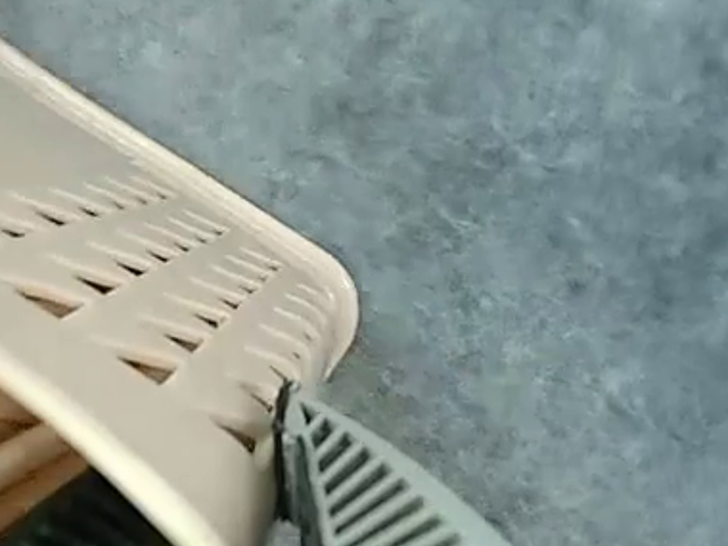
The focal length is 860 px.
<question>Estimate how far from the lens the point at [477, 420] is. [millimeters] Roughly is fine.</question>
<answer>Roughly 222 mm from the viewpoint.</answer>
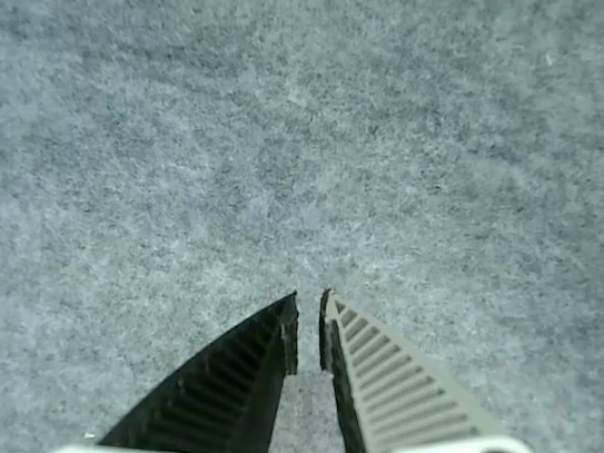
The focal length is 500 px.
<question>Estimate how far from the lens the point at [353, 259] is. [millimeters] Roughly is fine.</question>
<answer>Roughly 143 mm from the viewpoint.</answer>
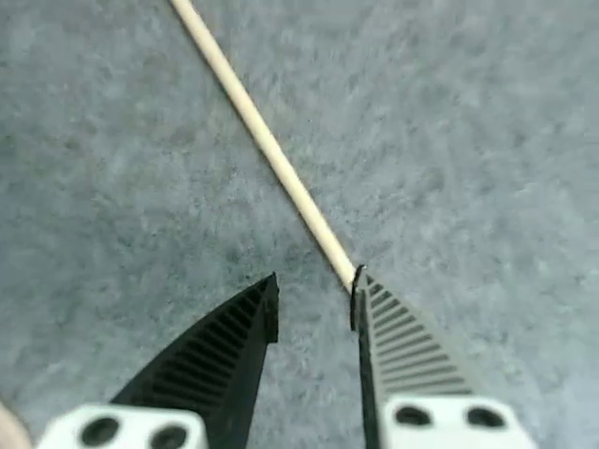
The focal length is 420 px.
<question>Estimate how far from the lens the counter near [469, 140] is. [millimeters] Roughly is fine.</question>
<answer>Roughly 149 mm from the viewpoint.</answer>
